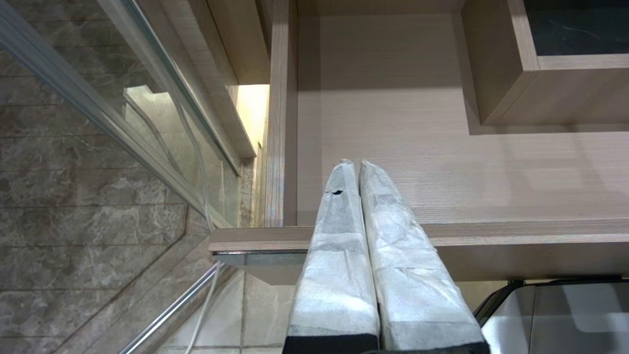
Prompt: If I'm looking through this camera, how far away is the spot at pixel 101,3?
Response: Around 0.293 m

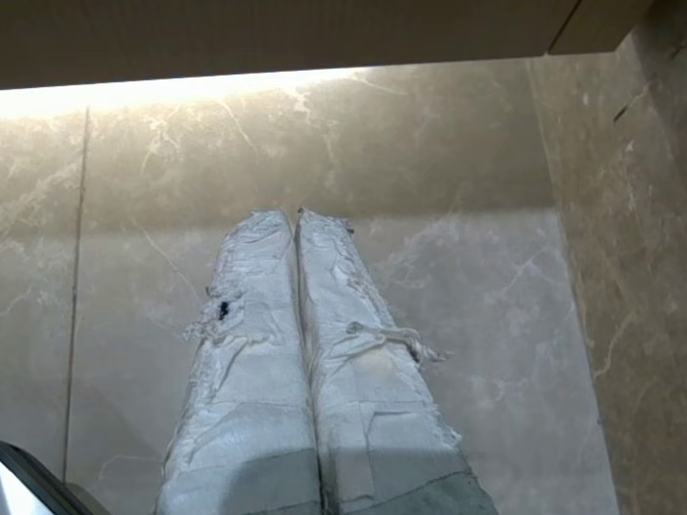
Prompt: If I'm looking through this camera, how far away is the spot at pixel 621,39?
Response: Around 0.609 m

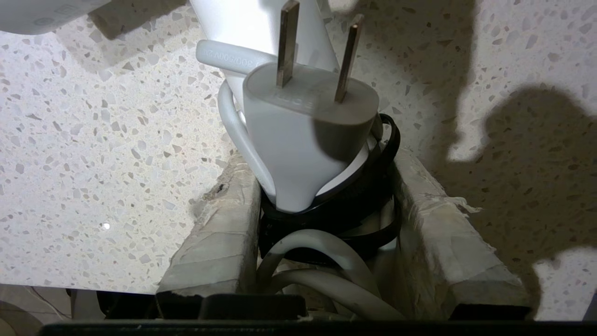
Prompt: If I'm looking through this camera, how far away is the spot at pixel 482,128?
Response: Around 0.136 m

